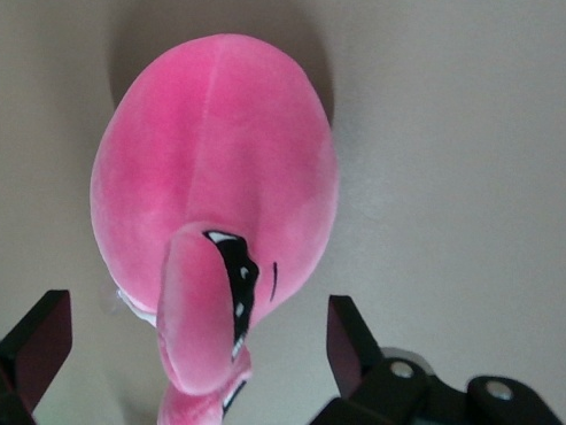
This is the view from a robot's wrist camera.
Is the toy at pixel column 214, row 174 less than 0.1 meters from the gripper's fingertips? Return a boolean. true
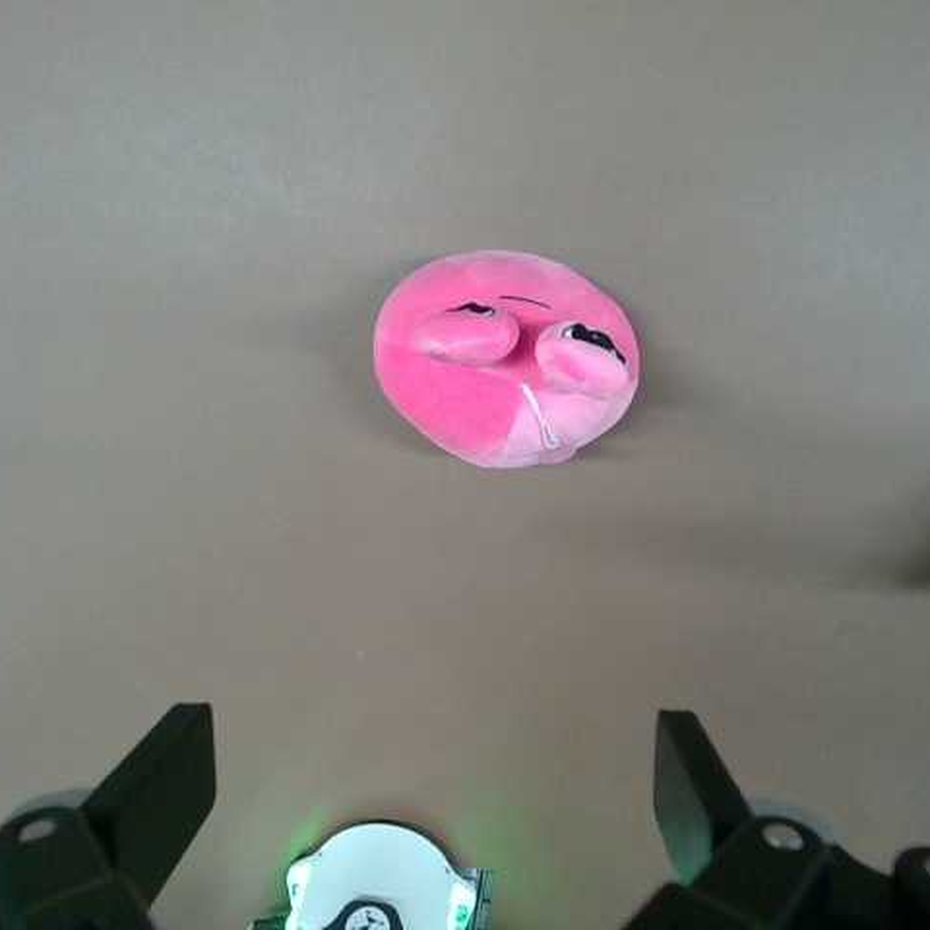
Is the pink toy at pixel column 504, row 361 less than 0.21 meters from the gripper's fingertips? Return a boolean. false
